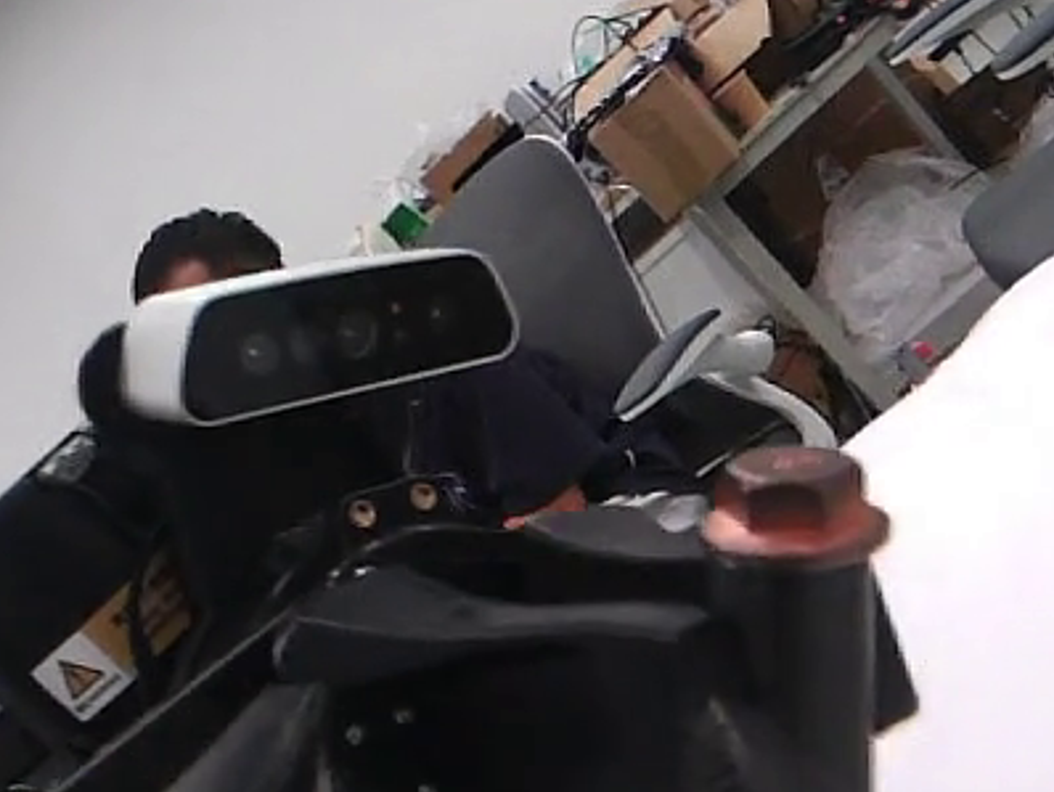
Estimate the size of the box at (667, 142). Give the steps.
True span ≈ 17.1 cm
Edge pixels: (626, 181), (711, 102)
Span in the image = sqrt((711 - 626)^2 + (181 - 102)^2) = 116 px
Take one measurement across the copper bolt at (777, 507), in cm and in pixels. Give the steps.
True span ≈ 1.6 cm
Edge pixels: (716, 507), (875, 507)
Span in the image = 875 - 716 = 159 px
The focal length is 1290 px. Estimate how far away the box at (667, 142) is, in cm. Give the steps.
Distance = focal length * true span / span in the image = 1290 * 17.1 / 116 = 190.2 cm
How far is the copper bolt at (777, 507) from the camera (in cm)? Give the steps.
Distance = focal length * true span / span in the image = 1290 * 1.6 / 159 = 13.0 cm
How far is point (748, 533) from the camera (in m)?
0.127
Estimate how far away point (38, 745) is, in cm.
22.0
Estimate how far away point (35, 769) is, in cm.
21.7
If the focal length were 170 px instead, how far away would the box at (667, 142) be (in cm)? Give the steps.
Distance = focal length * true span / span in the image = 170 * 17.1 / 116 = 25.1 cm
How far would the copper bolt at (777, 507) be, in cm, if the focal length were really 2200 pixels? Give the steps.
Distance = focal length * true span / span in the image = 2200 * 1.6 / 159 = 22.1 cm
